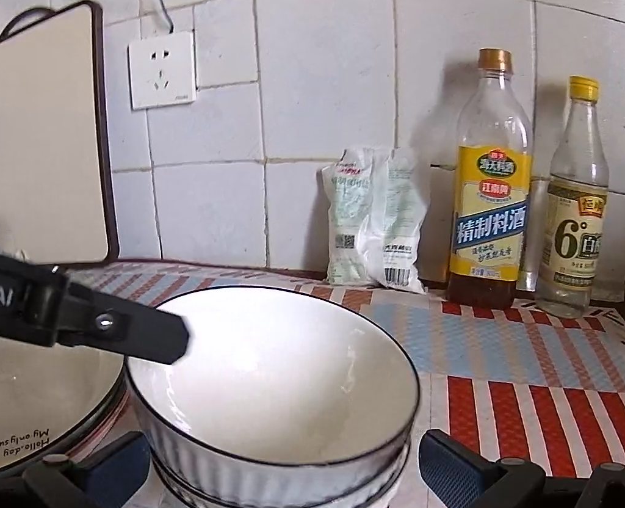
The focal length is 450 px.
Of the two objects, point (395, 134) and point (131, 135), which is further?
point (131, 135)

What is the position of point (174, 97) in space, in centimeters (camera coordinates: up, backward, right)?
(19.4, -51.2, -16.1)

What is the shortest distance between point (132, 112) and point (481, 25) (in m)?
0.426

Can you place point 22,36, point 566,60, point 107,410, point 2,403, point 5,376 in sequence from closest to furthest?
point 107,410
point 2,403
point 5,376
point 566,60
point 22,36

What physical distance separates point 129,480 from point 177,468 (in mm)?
35

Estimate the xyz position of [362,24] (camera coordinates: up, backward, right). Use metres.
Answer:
(0.252, -0.449, 0.057)

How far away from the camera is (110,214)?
539 millimetres

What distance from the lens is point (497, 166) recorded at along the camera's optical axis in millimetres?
403

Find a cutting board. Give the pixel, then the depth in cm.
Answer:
[38,143], 53.6 cm

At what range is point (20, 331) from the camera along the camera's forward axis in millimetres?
95

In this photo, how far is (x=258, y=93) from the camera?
1.636ft

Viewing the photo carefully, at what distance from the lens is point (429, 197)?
477 millimetres

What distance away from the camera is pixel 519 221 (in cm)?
41.1

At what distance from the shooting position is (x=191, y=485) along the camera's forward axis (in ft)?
0.442

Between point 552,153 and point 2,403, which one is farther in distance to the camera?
point 552,153

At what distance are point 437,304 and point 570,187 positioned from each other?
18.5cm

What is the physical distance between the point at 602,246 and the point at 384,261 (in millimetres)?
272

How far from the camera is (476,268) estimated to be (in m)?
0.435
